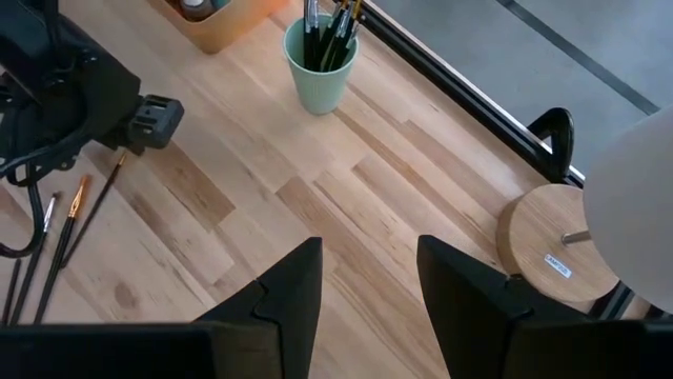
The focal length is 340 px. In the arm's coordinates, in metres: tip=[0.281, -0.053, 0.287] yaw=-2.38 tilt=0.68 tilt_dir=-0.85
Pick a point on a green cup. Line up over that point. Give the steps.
Green cup: at (321, 85)
Spot straight below the gripper: (341, 288)
Gap right in the image ≈ -0.027 m
Gap up in the image ≈ 0.218 m
Image right, in the arm's axes = (cos(yaw), sin(yaw)) = (cos(-2.38), sin(-2.38)) = (-0.724, -0.690)
Image up, in the arm's axes = (-sin(yaw), cos(yaw)) = (0.690, -0.724)
Move = gap right * image right + gap up * image up = -0.027 * (-0.724, -0.690) + 0.218 * (0.690, -0.724) = (0.170, -0.139) m
New position = tip + move = (0.281, -0.053) + (0.170, -0.139) = (0.451, -0.192) m
Length of the move = sqrt(0.170^2 + (-0.139)^2) = 0.220 m
Lined up before moving (within 0.02 m)? 0.220 >= 0.02, so no
